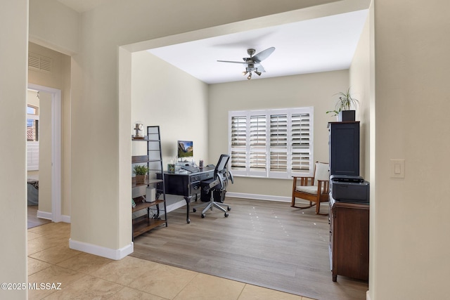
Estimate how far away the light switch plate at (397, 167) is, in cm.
159.7
